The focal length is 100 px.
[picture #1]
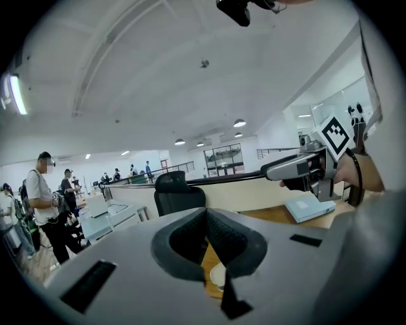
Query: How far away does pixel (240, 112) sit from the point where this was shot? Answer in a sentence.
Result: Pixel (240, 112) appears at a camera distance of 15.3 feet.
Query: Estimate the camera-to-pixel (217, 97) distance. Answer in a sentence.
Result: In camera coordinates, pixel (217, 97) has a depth of 11.4 feet.
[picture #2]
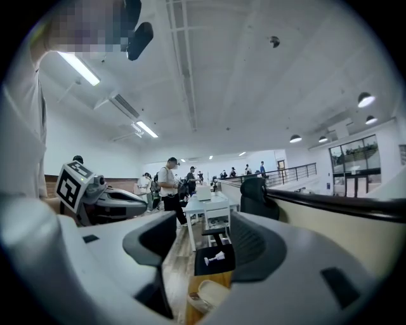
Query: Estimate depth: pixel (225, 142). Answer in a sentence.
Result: Measured from the camera, pixel (225, 142) is 14.4 feet away.
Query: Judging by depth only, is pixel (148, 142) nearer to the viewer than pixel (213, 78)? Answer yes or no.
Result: no
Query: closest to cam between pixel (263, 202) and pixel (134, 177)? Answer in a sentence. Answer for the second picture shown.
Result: Of pixel (263, 202) and pixel (134, 177), the lower depth value goes to pixel (263, 202).
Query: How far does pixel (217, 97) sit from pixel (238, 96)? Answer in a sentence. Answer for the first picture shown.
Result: Measured in 3D, the distance from pixel (238, 96) to pixel (217, 97) is 3.0 feet.
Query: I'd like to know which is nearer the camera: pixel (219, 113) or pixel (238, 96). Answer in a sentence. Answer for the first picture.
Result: Of pixel (219, 113) and pixel (238, 96), the lower depth value goes to pixel (238, 96).
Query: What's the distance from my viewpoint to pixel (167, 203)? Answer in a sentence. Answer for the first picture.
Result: The depth of pixel (167, 203) is 2.6 feet.
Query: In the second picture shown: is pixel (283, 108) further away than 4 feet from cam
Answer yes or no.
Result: yes
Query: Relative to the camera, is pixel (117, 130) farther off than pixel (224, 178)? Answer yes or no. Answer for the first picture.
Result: yes
